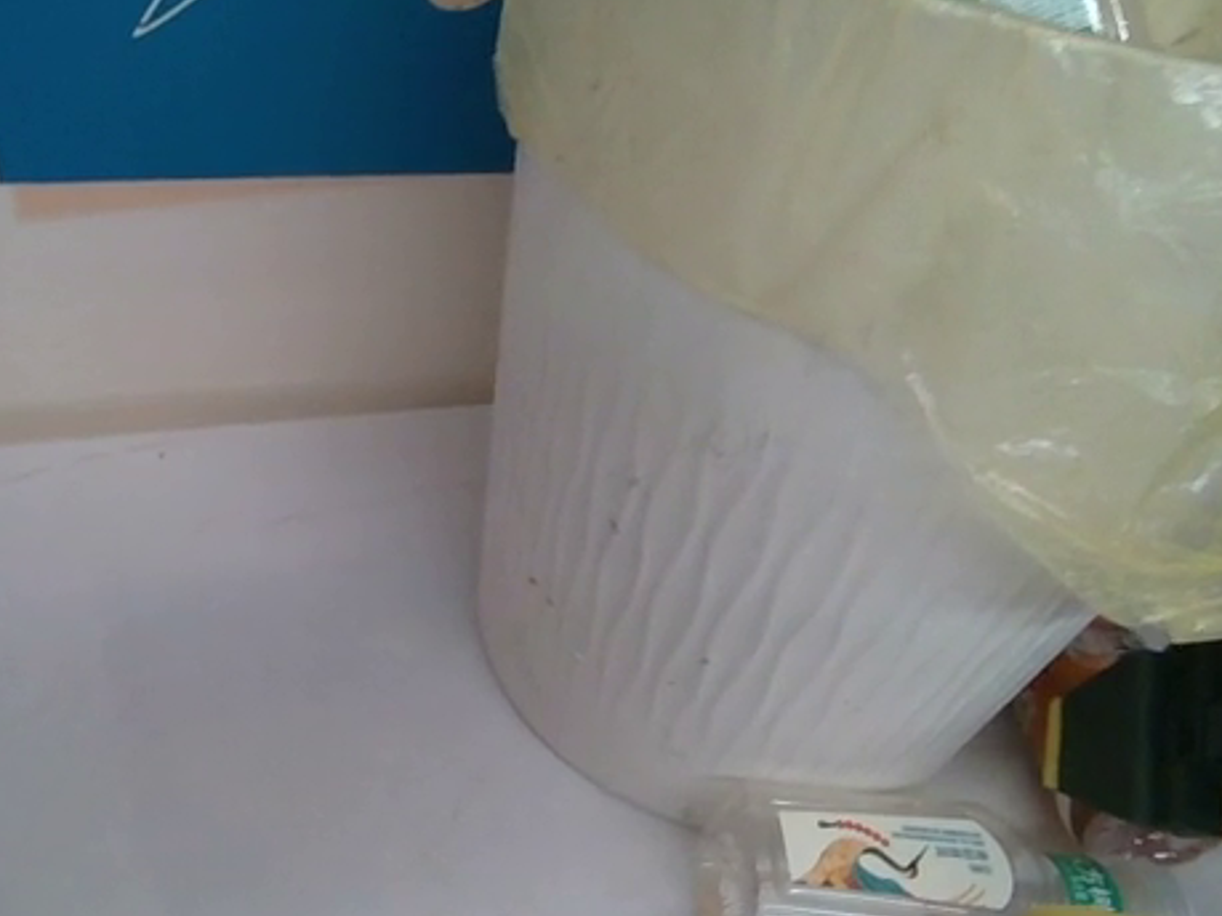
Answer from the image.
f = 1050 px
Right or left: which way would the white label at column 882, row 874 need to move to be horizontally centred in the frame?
Left
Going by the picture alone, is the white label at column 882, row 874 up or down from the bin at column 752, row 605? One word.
Down
